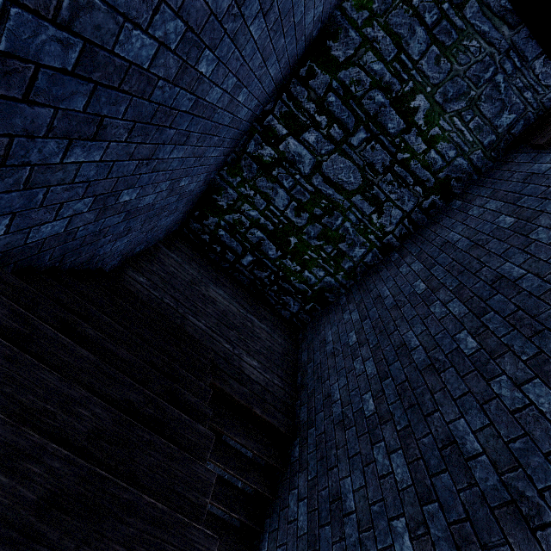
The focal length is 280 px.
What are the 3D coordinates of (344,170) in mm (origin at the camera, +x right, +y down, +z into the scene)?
(1420, -2143, 5645)

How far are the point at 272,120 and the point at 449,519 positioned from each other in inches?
242

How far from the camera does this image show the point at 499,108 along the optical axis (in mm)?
4965

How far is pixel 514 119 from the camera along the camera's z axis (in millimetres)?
5008

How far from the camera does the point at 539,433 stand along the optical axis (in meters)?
2.24

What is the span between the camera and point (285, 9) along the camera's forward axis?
2.99m

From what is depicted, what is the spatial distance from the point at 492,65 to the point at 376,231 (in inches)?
130

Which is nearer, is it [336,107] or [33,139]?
[33,139]

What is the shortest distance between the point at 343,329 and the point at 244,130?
14.3 ft

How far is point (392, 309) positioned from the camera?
4.82m

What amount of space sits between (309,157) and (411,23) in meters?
2.61

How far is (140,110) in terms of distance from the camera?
2098 millimetres

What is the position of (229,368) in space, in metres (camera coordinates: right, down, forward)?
(-0.78, 1.58, 4.65)

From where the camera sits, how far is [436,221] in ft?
18.3

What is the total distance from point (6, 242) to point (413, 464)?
13.2ft

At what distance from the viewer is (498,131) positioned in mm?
5105

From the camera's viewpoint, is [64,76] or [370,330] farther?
[370,330]

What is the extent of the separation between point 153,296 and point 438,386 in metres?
4.28

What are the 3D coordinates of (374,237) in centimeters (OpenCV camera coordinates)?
(219, -85, 613)

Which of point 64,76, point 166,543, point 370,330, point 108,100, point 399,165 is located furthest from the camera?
point 399,165

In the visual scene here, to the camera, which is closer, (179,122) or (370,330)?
(179,122)

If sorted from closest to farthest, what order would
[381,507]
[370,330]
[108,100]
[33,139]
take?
[33,139] → [108,100] → [381,507] → [370,330]

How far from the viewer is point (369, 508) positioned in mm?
2893
